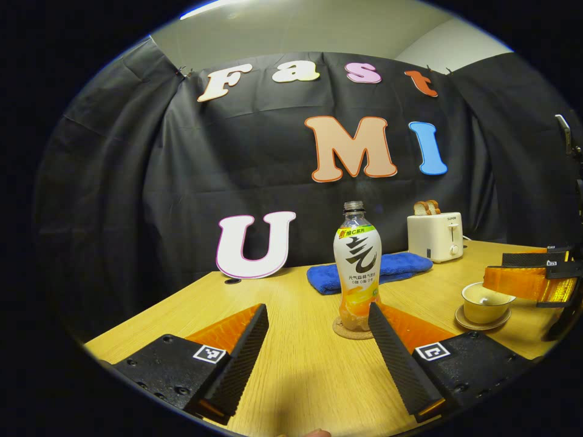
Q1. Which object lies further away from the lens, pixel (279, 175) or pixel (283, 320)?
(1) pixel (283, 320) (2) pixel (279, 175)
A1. 2

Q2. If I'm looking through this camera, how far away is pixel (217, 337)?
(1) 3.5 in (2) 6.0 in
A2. 1

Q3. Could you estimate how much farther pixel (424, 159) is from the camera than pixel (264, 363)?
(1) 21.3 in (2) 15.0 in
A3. 1

